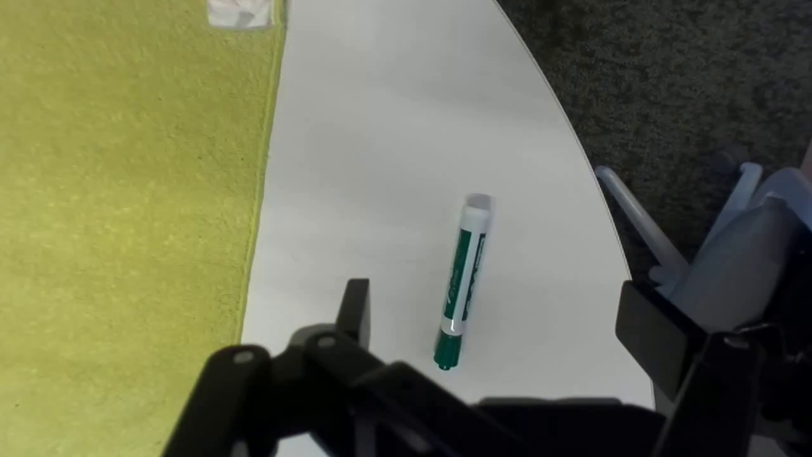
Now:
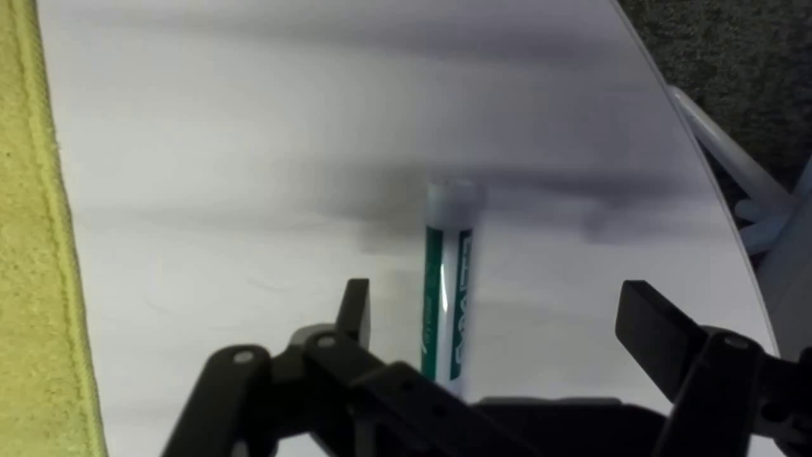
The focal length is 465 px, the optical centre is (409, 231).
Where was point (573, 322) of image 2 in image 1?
[536, 297]
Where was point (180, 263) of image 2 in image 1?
[320, 231]
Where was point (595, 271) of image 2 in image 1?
[551, 267]
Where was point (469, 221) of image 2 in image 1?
[486, 229]
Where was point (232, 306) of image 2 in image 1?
[343, 262]
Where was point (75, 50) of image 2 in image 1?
[296, 107]
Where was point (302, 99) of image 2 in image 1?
[409, 149]
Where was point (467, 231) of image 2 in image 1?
[484, 234]
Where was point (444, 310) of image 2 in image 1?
[465, 278]
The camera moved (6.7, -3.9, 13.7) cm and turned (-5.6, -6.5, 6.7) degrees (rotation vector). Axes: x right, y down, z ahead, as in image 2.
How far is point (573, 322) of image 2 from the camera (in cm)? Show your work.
Same point in image 1: (536, 297)
Lens distortion: small
Without the rotation = (536, 297) rotated by (5.6, 6.5, -6.7) degrees = (598, 234)
Shift in y = 234 − 322 = -88 px
Pixels from centre = 234 − 231 = 3 px
Depth = (focal length × move down − pixels from centre × move ahead) ÷ shift = (465 × (-3.9) − 3 × 13.7) ÷ (-88) = (-1813.5 − 41.1) ÷ (-88) = -1854.6 ÷ (-88) = 21.1 cm
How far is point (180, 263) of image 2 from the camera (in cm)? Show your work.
Same point in image 1: (320, 231)
Lens distortion: small
Without the rotation = (320, 231) rotated by (5.6, 6.5, -6.7) degrees = (371, 193)
Shift in x = 371 − 180 = 191 px
Pixels from centre = 371 − 409 = -38 px
Depth = (focal length × move right − pixels from centre × move ahead) ÷ shift = (465 × 6.7 − (-38) × 13.7) ÷ 191 = (3115.5 − (-520.6)) ÷ 191 = 3636.1 ÷ 191 = 19.0 cm
